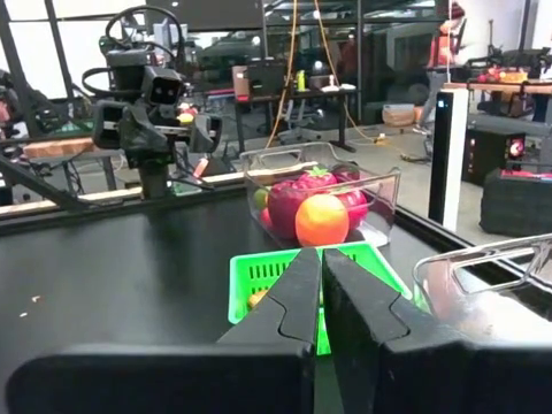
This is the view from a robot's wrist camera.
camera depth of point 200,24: 12.0 ft.
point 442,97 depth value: 6.7 ft.
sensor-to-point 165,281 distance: 1.6 ft.
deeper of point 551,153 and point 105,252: Point 551,153.
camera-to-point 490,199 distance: 7.8 ft.
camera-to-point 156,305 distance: 1.4 ft.
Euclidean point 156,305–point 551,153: 11.5 ft.
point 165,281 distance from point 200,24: 12.3 ft.
